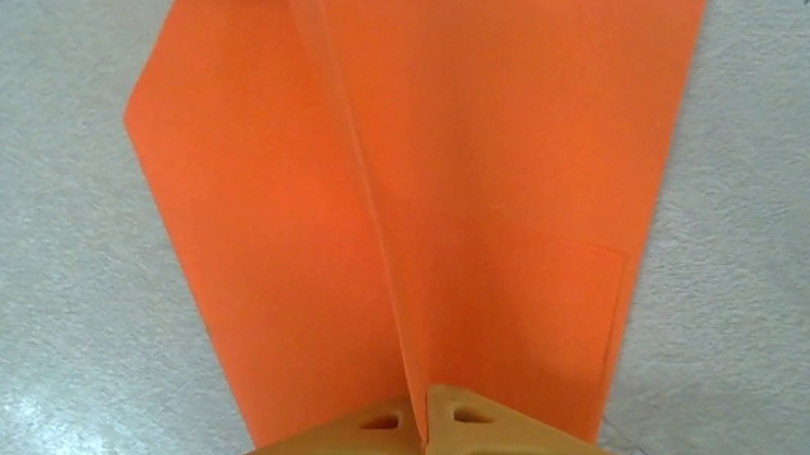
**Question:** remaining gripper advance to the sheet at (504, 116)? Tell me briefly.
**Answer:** The sheet at (504, 116): 3.1 cm.

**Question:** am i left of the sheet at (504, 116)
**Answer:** Yes

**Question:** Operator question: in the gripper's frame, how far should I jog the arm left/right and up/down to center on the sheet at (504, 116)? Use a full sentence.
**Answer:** It's 1.3 cm to the right and 3.9 cm up in the gripper's frame.

